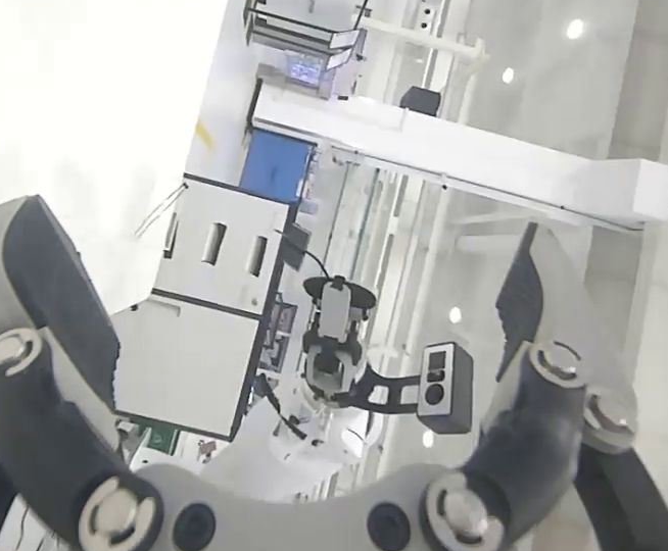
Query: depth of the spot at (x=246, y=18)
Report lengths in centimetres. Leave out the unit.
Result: 346.2
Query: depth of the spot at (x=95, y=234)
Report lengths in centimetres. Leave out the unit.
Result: 45.6
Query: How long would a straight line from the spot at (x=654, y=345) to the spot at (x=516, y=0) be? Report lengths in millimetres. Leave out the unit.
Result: 4270
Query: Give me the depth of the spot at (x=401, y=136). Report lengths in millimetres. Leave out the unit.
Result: 4118
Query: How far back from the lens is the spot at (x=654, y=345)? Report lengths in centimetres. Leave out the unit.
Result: 350.4
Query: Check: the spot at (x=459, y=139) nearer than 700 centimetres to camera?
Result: yes
